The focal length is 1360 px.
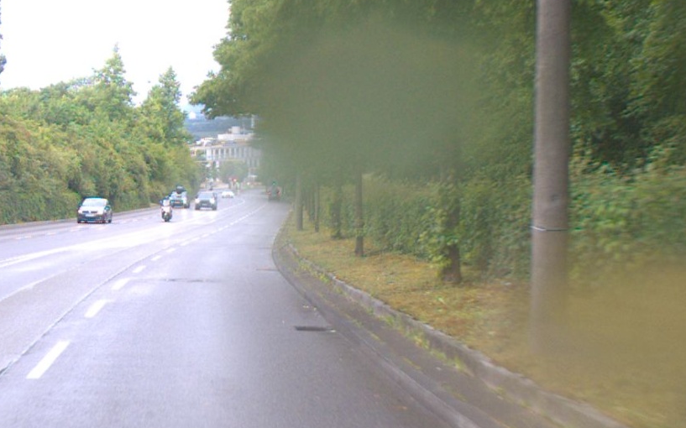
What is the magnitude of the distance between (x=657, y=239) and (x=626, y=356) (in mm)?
1873

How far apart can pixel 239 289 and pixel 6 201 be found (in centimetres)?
4486

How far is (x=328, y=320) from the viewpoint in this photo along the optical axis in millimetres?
18535

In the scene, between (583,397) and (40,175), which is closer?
(583,397)

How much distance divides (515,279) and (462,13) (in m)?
3.74

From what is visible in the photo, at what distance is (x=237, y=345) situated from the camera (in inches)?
579

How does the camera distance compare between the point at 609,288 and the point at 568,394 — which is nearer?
the point at 568,394

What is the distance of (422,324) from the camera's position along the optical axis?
14.1 meters

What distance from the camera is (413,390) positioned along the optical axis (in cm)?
1125

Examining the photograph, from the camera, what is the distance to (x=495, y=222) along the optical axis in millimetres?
18125

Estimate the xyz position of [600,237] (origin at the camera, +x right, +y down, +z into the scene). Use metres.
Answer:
(2.49, 0.22, 13.46)

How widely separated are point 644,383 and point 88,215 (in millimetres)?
71150

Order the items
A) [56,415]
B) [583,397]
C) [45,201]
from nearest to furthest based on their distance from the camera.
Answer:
[583,397] → [56,415] → [45,201]

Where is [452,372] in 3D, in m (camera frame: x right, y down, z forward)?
(0.91, 1.26, 11.49)

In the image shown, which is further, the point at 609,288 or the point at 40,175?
the point at 40,175

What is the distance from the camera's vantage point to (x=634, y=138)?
81.0 ft

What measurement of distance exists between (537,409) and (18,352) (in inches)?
254

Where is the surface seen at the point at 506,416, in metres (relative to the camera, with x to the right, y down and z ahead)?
(1.07, 1.27, 9.10)

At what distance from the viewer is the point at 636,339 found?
1078 centimetres

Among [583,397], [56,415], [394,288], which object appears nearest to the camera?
[583,397]

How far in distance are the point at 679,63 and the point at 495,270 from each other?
3.61m

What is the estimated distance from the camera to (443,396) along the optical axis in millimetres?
10401

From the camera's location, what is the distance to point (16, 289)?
2271cm
